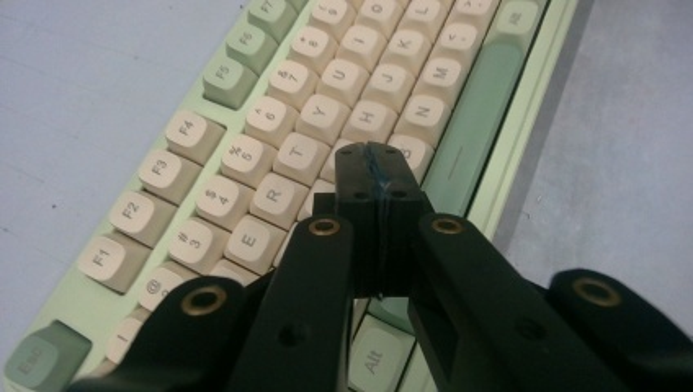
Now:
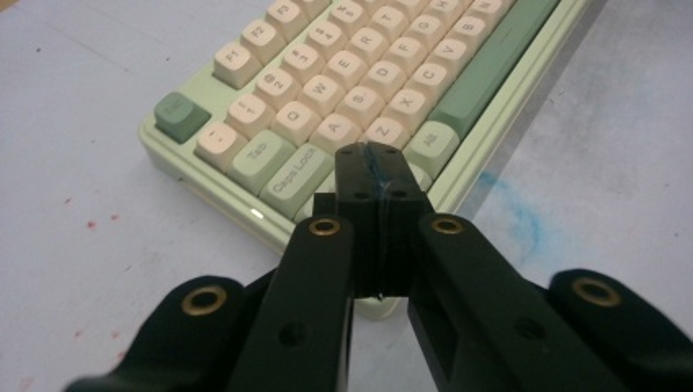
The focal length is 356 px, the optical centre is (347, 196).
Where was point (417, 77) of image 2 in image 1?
hidden
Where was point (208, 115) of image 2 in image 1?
[91, 341]
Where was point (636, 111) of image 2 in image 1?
[637, 218]
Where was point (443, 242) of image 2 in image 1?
on the gripper
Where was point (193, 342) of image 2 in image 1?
on the gripper
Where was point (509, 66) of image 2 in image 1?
[466, 203]
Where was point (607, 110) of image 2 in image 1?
[599, 220]
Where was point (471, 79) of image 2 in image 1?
hidden
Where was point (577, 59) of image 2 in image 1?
[554, 143]
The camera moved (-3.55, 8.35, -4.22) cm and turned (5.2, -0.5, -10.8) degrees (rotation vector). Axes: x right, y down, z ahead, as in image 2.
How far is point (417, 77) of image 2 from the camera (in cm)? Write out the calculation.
Match in image 1: hidden, so can't triangulate
Depth ≈ 16.1 cm
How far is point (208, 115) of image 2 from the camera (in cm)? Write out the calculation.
Match in image 1: (91, 341)
Lens distortion: small
Corrected for the turn = (91, 341) rotated by (-5.2, 0.5, 10.8) degrees = (60, 326)
Parallax in y = 326 - 115 = 211 px
Pixels from centre = 326 - 196 = 130 px
Depth = (focal length * move down - pixels from centre * move ahead) / parallax = (356 * 8.35 - 130 * (-4.22)) / 211 = (2972.6 - (-548.6)) / 211 = 3521.2 / 211 = 16.7 cm
